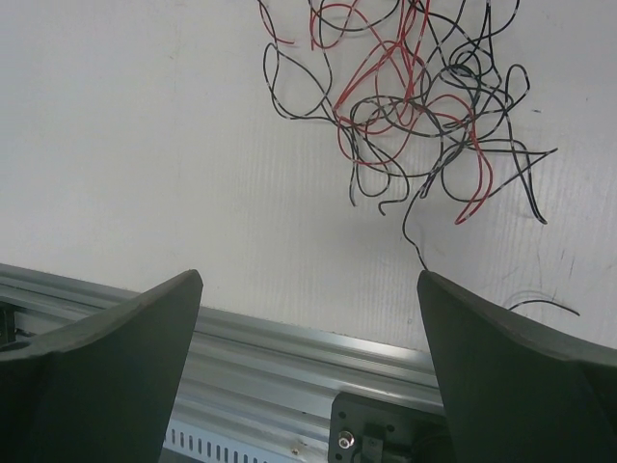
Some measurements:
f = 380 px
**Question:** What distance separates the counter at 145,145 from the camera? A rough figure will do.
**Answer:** 0.35 meters

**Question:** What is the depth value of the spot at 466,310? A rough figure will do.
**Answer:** 0.10 meters

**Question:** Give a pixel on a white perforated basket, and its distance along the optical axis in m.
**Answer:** I can't find the white perforated basket in this picture.

